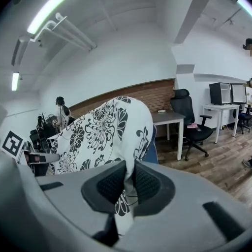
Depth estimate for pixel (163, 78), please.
~1.27 meters

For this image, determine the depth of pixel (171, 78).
~1.22 meters

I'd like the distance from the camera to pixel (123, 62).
~1.35 meters

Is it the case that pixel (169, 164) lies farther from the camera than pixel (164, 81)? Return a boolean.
False

